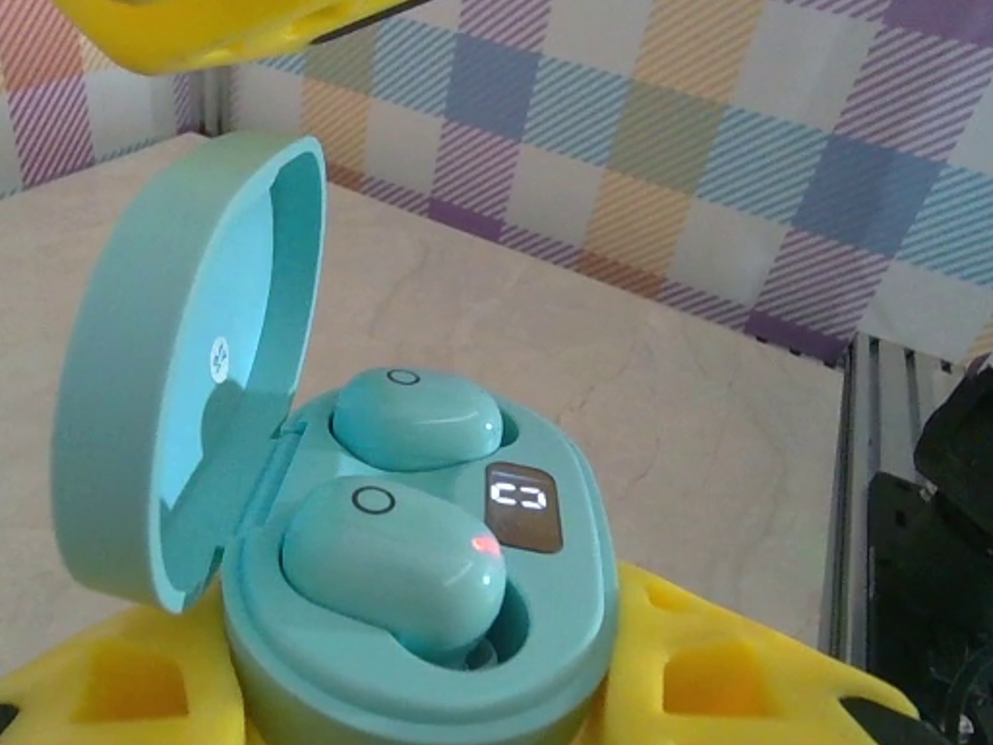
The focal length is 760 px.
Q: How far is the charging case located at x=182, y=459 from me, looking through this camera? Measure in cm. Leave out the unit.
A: 8.2
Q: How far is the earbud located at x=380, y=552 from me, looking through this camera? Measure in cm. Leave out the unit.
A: 6.6
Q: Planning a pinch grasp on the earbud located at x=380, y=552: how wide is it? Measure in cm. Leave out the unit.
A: 1.3
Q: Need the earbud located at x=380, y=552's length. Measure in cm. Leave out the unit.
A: 2.1
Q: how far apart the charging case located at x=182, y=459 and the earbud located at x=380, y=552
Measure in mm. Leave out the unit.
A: 28
